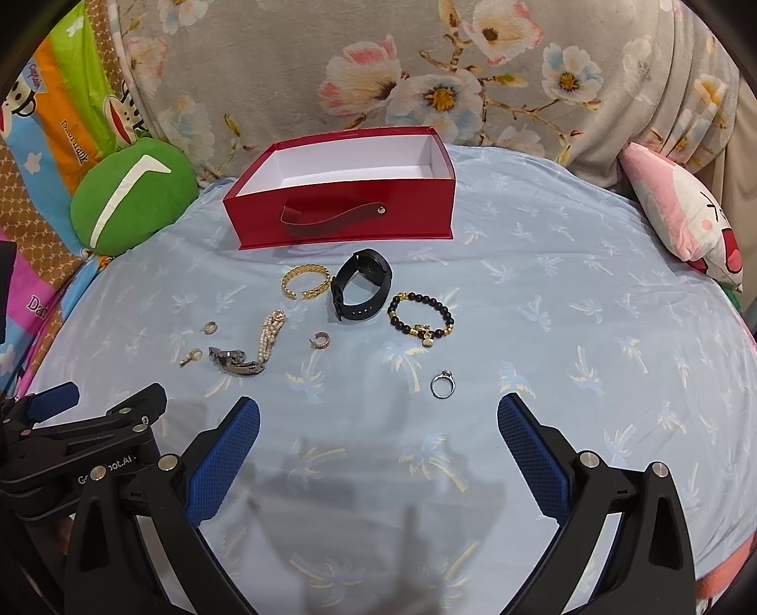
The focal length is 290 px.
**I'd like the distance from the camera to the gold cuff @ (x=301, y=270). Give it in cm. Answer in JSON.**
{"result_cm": 35.8}

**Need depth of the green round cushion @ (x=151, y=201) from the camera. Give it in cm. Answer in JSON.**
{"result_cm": 50.0}

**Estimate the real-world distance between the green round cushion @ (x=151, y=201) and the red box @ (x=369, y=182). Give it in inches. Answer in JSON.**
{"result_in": 22.4}

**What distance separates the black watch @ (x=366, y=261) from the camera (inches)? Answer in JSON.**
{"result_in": 12.4}

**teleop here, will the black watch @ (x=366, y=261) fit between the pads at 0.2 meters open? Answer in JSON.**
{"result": true}

